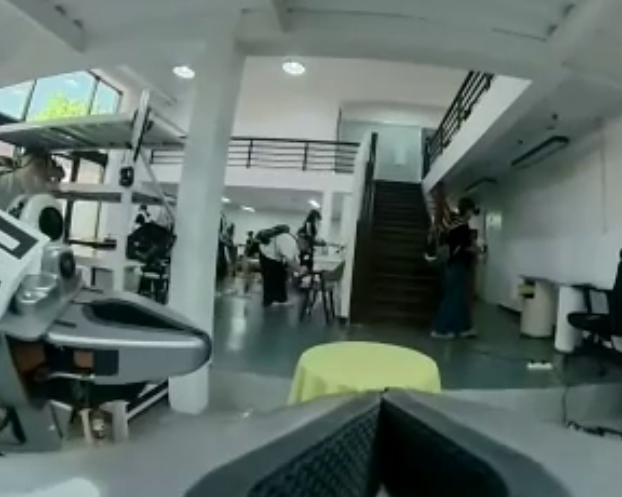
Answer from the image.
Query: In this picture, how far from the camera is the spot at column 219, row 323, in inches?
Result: Roughly 140.5 in from the viewpoint.
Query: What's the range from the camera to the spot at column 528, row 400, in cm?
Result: Its depth is about 189.7 cm.
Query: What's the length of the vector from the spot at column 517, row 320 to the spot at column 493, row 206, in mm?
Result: approx 2349 mm
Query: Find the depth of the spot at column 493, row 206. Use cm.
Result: I'd estimate 548.1 cm.
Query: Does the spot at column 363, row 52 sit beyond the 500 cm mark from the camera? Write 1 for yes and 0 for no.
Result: 0
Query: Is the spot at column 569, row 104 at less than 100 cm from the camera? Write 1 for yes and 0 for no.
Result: 0
